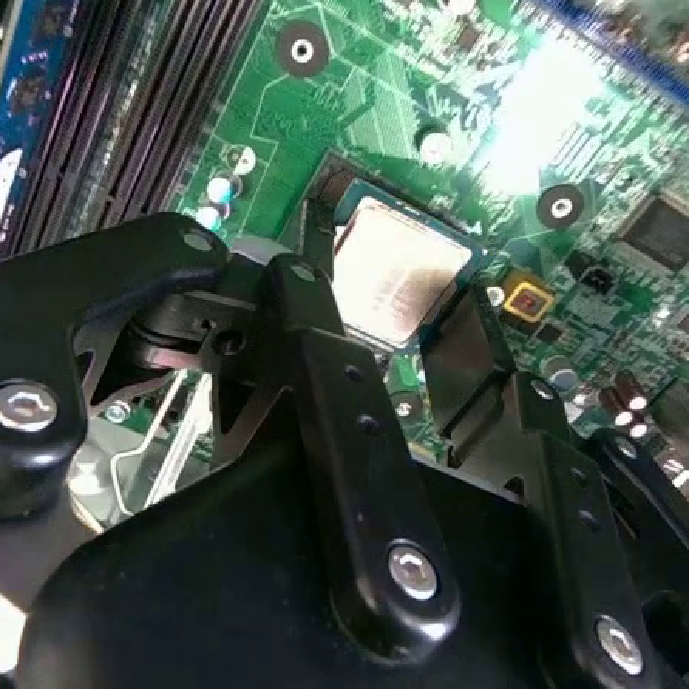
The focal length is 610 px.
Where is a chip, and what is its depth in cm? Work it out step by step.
Position in the image: (661, 229)
Edges: (649, 258), (683, 210)
Apparent size = sqrt((683 - 649)^2 + (258 - 210)^2) = 59 px
Physical size: about 1.4 cm
Distance from the camera = focal length * physical size / apparent size = 610 * 1.4 / 59 = 14.5 cm
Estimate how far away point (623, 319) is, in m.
0.175
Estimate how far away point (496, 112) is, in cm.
14.6
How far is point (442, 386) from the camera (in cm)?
14.4
